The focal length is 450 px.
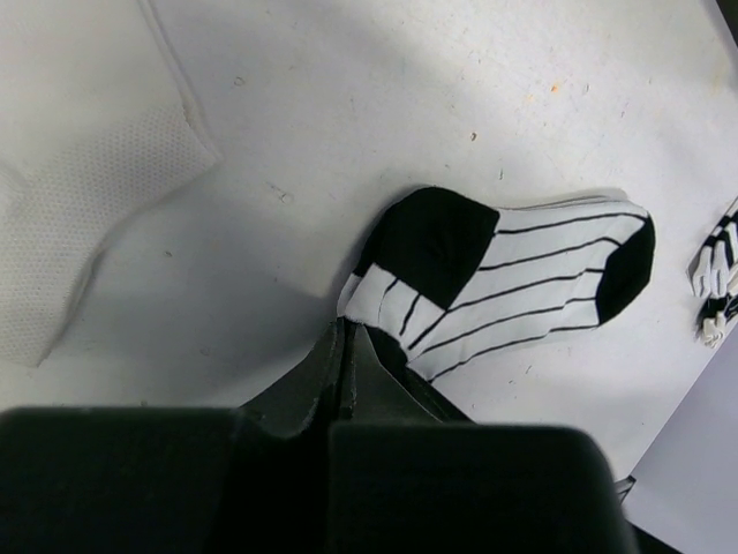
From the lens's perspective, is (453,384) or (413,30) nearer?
(413,30)

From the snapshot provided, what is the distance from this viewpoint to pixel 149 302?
0.408 feet

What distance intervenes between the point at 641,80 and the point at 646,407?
420mm

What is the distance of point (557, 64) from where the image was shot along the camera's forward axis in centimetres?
17.1

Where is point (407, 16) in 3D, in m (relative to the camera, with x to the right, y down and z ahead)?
(0.012, -0.075, 0.128)

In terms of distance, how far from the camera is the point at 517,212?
7.65 inches

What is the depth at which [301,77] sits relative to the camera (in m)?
0.119

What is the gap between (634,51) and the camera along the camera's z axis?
19.4cm

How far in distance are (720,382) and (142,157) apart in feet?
2.430

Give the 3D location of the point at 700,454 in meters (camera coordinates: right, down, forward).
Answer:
(0.451, 0.235, 0.603)

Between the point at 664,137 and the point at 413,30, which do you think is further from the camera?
the point at 664,137

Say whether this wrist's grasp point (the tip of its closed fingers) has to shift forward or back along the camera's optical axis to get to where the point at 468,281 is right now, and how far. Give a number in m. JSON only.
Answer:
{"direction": "forward", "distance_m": 0.043}

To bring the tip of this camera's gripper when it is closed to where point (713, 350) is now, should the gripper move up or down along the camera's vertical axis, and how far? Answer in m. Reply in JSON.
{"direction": "down", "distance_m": 0.071}

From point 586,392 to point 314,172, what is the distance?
1.058 ft

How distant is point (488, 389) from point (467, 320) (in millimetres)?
77

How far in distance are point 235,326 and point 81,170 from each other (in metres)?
0.064

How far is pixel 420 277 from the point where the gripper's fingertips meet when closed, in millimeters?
41

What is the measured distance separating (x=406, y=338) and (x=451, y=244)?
0.043 m

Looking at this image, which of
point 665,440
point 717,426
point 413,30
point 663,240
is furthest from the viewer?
point 665,440

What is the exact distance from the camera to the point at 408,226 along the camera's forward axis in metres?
0.160

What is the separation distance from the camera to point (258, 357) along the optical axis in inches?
6.10

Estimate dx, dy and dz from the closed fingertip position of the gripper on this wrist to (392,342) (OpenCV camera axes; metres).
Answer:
(0.016, 0.007, 0.032)

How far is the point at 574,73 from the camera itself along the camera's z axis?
0.179 meters

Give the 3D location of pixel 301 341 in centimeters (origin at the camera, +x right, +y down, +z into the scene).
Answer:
(-2.4, 2.2, 16.3)

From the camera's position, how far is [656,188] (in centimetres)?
26.6

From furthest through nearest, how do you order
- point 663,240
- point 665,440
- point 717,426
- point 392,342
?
point 665,440 → point 717,426 → point 663,240 → point 392,342

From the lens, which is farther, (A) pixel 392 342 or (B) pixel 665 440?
(B) pixel 665 440
